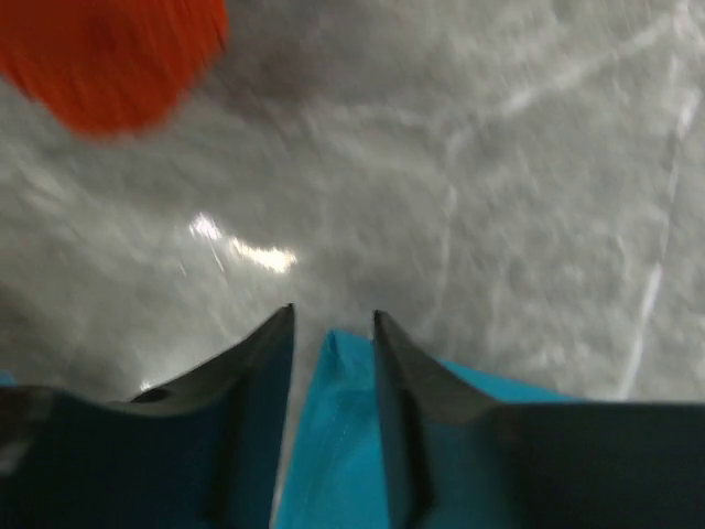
the spot at [329, 305] z-depth ... 8.9 inches
the spot at [71, 110] z-depth ... 3.7 inches
the spot at [280, 51] camera range ... 8.9 inches
distance from camera to the spot at [477, 268] ... 9.3 inches
